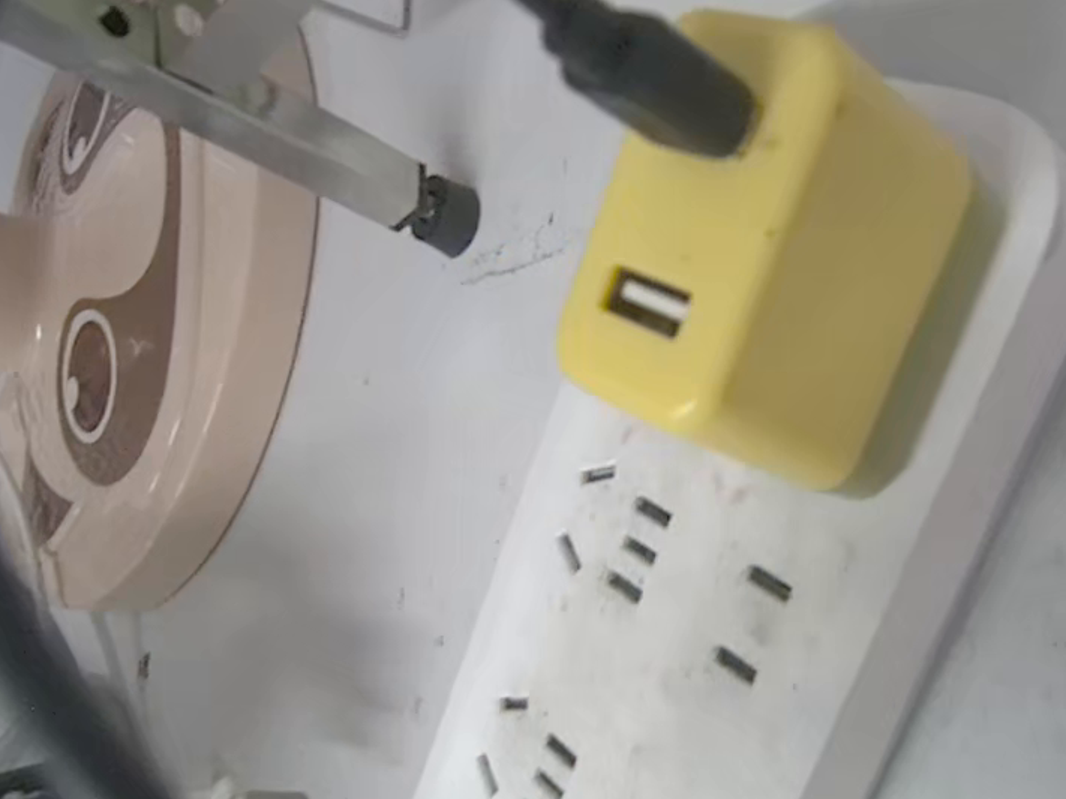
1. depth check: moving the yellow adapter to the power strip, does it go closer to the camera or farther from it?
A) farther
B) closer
A)
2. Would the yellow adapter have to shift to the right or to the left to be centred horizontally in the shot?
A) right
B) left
B)
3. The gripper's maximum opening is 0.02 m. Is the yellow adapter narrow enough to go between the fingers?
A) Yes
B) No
B)
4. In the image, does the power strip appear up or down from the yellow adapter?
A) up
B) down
B)
